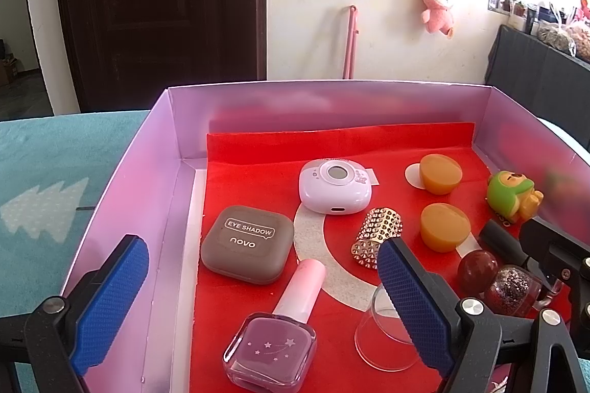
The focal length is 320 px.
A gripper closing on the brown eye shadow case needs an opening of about 4.7 cm.
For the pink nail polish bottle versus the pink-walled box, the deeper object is the pink-walled box.
